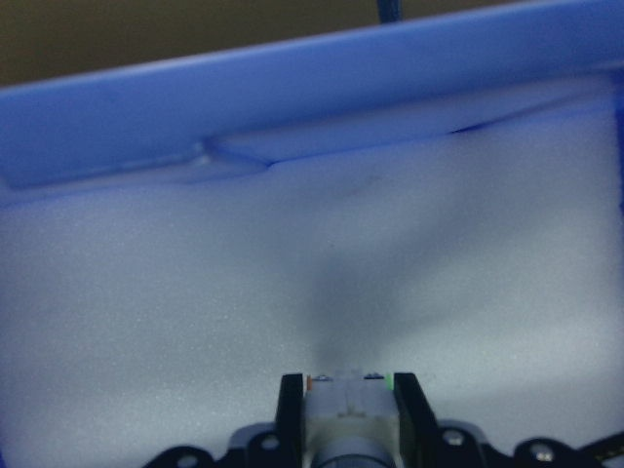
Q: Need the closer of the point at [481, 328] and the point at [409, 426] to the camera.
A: the point at [409, 426]
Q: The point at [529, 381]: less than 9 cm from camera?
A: no
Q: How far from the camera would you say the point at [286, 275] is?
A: around 21.1 cm
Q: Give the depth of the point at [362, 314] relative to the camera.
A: around 21.4 cm
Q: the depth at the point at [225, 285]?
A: around 21.1 cm
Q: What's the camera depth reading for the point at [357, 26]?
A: around 20.5 cm
